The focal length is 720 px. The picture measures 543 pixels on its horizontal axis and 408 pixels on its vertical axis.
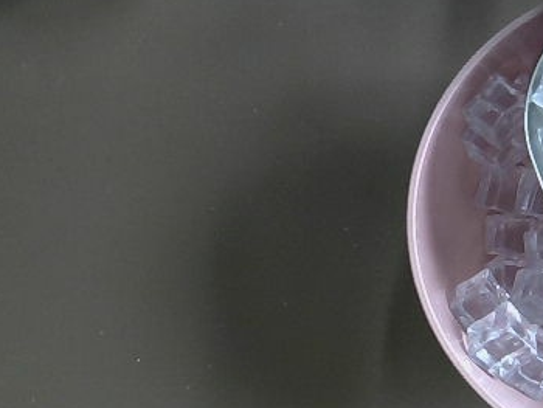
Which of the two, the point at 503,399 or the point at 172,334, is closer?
the point at 503,399

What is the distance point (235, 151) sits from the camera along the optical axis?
1.330 ft

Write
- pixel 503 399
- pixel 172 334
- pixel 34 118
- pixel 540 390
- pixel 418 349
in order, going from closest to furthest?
pixel 503 399 → pixel 540 390 → pixel 418 349 → pixel 172 334 → pixel 34 118

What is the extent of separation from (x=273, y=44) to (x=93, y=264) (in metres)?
0.159

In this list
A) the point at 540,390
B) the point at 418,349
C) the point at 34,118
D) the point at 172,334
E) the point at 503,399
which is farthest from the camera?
the point at 34,118

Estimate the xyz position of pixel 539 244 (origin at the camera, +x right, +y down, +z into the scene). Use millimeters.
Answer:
(126, 19, 328)

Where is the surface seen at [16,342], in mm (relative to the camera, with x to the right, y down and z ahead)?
(-143, 78, 415)

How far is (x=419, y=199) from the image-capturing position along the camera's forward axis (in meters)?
0.294

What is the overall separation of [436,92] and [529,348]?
0.152 metres

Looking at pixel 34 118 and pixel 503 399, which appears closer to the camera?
pixel 503 399

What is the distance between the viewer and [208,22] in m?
0.416

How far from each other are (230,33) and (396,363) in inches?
8.10

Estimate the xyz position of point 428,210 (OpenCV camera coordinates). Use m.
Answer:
(0.069, 0.003, 0.310)

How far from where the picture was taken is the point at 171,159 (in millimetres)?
411

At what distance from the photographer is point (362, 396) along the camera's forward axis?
14.88 inches

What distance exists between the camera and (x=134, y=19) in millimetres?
424

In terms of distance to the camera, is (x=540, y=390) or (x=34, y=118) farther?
(x=34, y=118)

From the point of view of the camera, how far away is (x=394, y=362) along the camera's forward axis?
1.237ft

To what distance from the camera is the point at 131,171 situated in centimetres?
41.4

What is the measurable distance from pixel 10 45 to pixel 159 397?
0.722ft

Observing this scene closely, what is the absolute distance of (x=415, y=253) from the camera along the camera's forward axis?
0.285 m

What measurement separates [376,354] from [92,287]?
162mm
